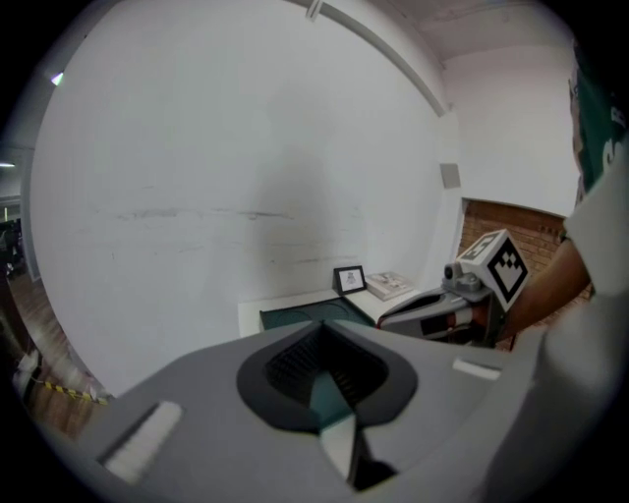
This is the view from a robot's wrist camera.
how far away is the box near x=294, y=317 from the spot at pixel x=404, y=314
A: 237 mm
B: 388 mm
A
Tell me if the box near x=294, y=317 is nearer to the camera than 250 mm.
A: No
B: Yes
A
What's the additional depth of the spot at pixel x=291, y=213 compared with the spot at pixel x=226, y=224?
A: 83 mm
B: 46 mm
A
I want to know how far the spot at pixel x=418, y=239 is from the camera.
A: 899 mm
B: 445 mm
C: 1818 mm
A
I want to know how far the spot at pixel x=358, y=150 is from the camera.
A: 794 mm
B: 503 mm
B
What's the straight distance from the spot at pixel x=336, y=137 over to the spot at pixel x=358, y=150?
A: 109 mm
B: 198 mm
A
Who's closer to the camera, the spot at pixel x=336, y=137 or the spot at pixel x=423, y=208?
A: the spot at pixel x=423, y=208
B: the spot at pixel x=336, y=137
B
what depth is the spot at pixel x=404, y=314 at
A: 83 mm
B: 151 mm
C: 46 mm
B
